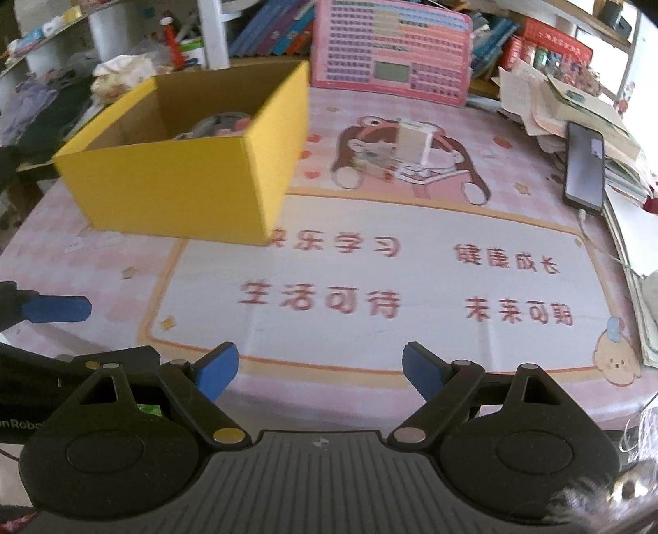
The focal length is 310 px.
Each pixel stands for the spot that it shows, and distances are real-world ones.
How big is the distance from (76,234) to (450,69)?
703 millimetres

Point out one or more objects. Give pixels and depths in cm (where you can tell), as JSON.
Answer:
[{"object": "mat", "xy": [370, 287], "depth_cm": 26.4}, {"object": "small upright pack", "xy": [413, 143], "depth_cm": 35.5}, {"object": "keypad board", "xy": [391, 54], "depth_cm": 47.9}, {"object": "phone", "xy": [583, 166]}]

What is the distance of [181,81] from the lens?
345 mm

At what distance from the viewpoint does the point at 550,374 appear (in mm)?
208

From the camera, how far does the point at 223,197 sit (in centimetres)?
24.3

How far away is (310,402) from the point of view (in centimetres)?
20.8

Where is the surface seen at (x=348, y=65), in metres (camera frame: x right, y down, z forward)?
(0.058, -0.410, 0.504)

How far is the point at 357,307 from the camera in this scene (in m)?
0.253

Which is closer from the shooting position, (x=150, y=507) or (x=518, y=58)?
(x=150, y=507)

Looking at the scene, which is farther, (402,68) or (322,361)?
(402,68)

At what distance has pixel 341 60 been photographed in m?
0.501

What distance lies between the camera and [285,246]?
292 millimetres

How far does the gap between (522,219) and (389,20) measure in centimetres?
46.3

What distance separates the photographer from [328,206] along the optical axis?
0.325 meters

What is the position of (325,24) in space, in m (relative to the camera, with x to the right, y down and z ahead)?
(0.013, -0.496, 0.461)

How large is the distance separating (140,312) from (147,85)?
33.2cm

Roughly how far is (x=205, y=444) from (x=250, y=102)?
16.55 inches

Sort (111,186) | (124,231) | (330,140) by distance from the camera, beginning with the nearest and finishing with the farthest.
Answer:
(111,186)
(124,231)
(330,140)
